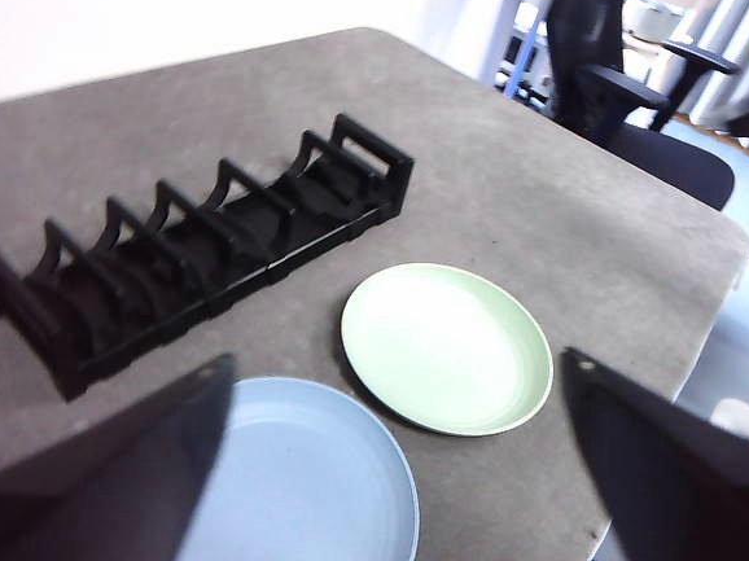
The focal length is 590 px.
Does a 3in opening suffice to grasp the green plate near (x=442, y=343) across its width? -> No.
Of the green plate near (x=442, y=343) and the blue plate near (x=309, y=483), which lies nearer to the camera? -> Going with the blue plate.
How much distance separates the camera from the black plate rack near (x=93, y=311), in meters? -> 0.473m.
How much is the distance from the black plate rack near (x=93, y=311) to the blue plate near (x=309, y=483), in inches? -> roughly 8.7in
